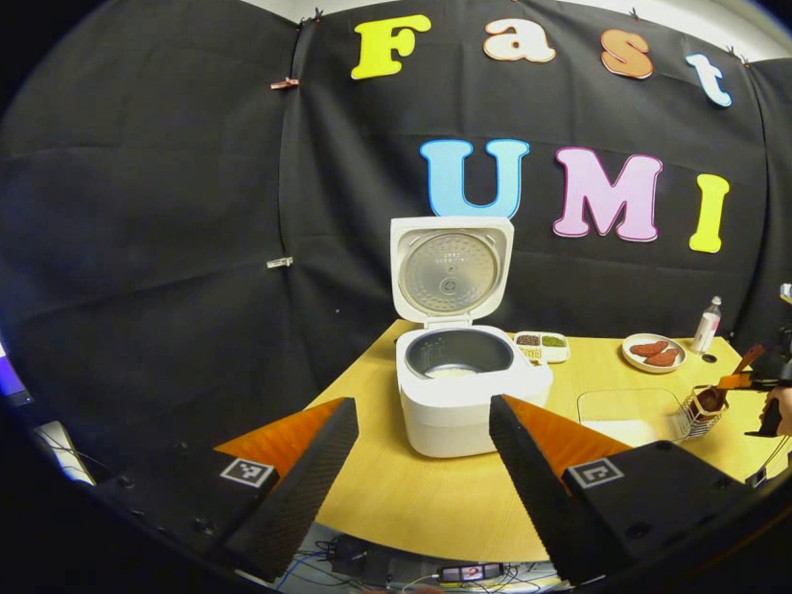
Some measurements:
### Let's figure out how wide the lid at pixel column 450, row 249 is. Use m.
about 0.230 m

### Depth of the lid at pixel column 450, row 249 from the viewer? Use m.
about 0.573 m

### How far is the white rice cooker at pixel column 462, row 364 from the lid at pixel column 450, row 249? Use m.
about 0.288 m

